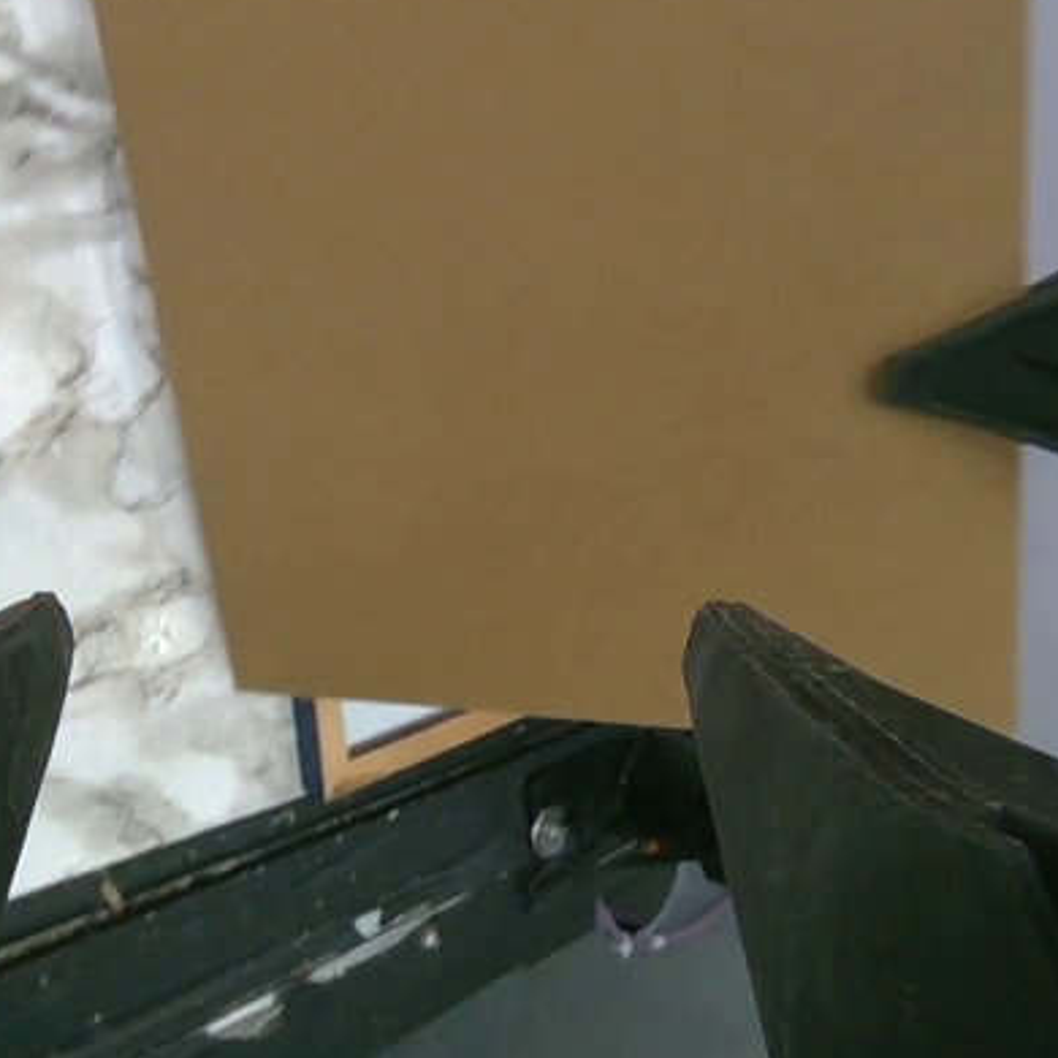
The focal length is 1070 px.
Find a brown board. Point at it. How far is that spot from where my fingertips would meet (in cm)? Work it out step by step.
Where the fingertips would meet: pixel (382, 627), depth ≈ 14.9 cm
Brown board: pixel (562, 153), depth ≈ 32.8 cm
Forward = object depth - fingertip depth = 32.8 - 14.9 = 17.9 cm
Right of the fingertips ≈ 4.8 cm
Down from the fingertips ≈ -12.4 cm
Distance = √(forward² + right² + down²) = √(17.9² + 4.8² + (-12.4)²) = 22.3 cm
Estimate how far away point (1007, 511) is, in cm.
31.0
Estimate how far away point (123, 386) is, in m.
0.437
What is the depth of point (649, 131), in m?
0.316
